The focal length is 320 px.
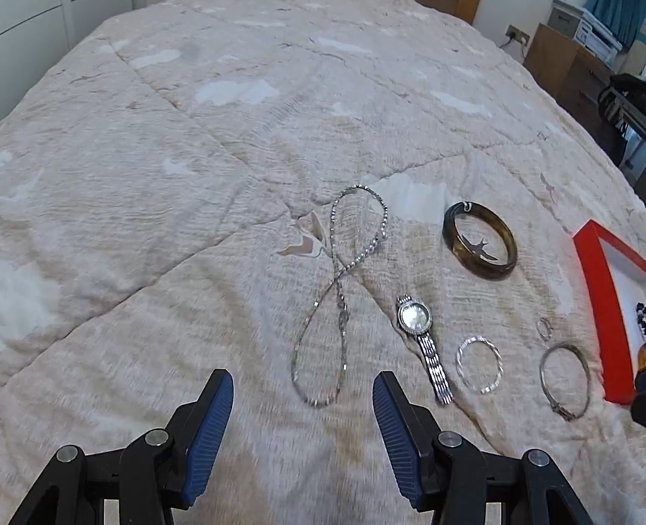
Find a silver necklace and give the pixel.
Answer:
(339,300)

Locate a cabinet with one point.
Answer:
(562, 64)

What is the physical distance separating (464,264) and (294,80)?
0.319 meters

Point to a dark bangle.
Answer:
(479, 241)

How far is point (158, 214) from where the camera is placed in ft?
0.671

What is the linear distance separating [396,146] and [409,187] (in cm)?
6.6

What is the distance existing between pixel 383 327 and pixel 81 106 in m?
0.473

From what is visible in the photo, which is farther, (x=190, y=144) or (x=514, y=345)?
(x=190, y=144)

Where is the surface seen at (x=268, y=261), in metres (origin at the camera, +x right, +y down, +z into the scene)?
(-0.034, -0.001, 0.198)

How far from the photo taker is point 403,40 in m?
0.698

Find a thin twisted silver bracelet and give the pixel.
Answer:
[479,363]

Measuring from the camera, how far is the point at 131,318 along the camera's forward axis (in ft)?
0.537

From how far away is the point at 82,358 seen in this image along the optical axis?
0.470ft

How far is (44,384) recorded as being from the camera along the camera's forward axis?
0.419ft

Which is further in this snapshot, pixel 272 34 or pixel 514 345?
pixel 272 34

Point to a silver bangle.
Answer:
(564, 380)

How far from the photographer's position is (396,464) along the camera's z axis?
0.262ft

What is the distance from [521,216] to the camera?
286 millimetres

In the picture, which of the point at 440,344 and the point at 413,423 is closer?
the point at 413,423

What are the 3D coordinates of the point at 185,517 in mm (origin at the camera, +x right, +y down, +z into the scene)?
(-69, 129, 111)

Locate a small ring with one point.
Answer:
(544, 327)

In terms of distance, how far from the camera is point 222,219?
0.694 feet

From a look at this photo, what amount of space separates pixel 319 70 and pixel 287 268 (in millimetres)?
370
